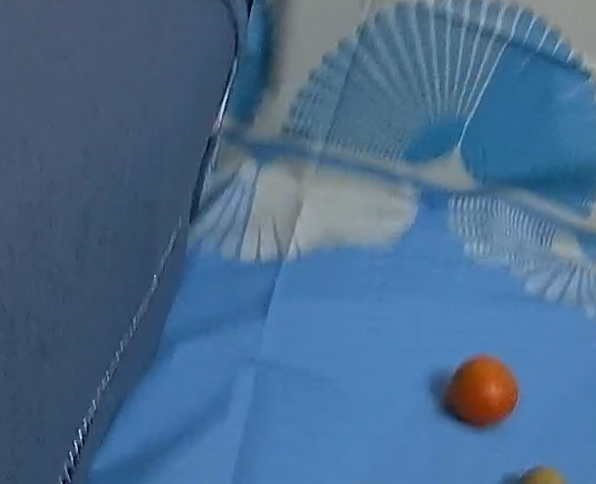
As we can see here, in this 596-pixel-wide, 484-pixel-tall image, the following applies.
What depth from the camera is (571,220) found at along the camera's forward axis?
0.565m

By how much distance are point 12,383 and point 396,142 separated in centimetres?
42.1

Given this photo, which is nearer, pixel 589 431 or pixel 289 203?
pixel 589 431

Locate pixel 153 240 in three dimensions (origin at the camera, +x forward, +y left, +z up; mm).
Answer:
(336, 72, 2)

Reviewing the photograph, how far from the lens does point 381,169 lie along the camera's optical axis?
55.9 cm

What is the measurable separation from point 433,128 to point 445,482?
312 mm

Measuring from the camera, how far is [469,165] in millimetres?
556

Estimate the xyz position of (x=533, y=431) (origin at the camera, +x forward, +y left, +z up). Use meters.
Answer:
(0.364, -0.134, -0.107)

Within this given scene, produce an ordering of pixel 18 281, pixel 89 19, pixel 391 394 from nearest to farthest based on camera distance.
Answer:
1. pixel 18 281
2. pixel 89 19
3. pixel 391 394

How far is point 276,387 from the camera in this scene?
1.156ft

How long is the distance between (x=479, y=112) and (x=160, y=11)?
275mm

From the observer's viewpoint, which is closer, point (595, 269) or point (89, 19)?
point (89, 19)

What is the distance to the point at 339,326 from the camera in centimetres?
39.9

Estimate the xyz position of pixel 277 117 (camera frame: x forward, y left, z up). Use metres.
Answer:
(0.536, 0.017, 0.099)

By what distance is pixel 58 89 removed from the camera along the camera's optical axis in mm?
253

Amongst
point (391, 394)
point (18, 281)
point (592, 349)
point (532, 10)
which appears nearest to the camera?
point (18, 281)

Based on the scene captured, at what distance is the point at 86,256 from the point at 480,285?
12.36 inches

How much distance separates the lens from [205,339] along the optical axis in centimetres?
37.2

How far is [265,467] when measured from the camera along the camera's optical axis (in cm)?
30.6

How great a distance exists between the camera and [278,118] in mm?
536

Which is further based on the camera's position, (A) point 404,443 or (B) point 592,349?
(B) point 592,349

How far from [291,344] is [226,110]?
0.233 meters

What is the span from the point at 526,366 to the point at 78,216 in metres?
0.297
